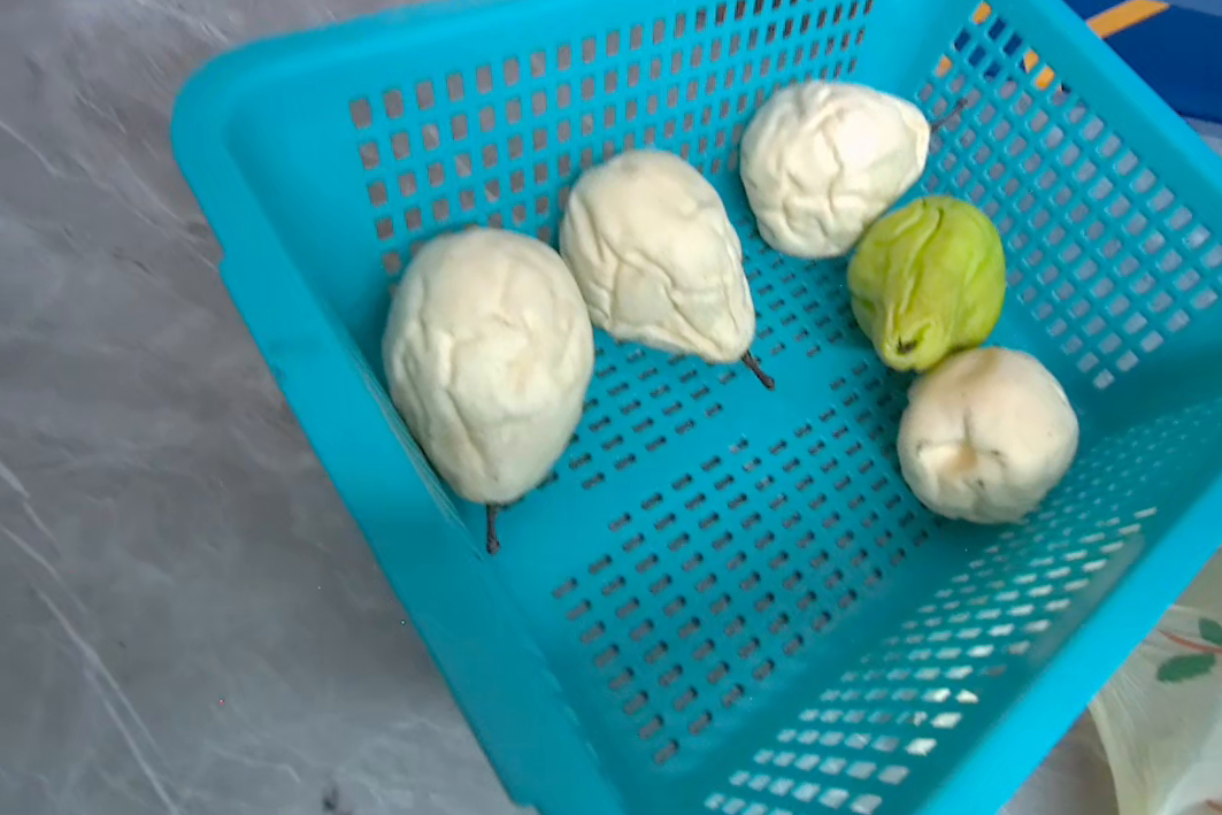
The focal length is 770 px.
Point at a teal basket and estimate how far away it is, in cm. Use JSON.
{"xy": [765, 677], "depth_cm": 28.1}
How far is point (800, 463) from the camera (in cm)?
32.6
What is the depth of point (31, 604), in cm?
23.3
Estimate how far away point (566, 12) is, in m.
0.26
